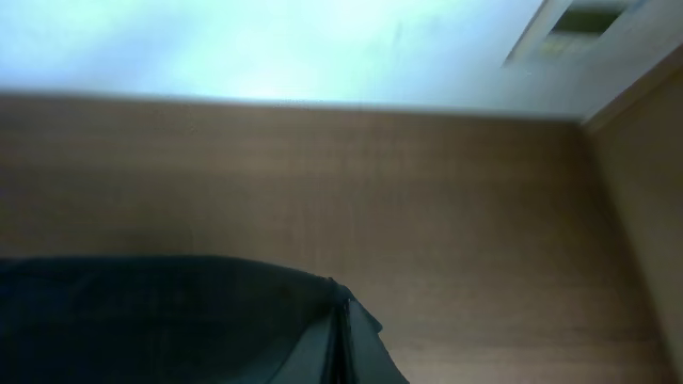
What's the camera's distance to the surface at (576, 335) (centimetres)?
Close to 50.4 cm.
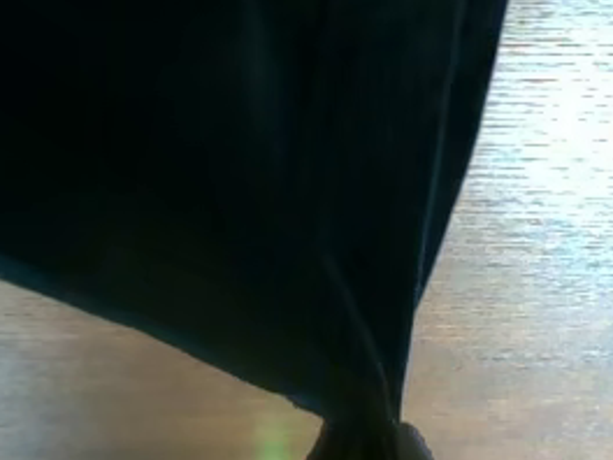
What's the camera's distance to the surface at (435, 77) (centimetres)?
Close to 18.3 cm.
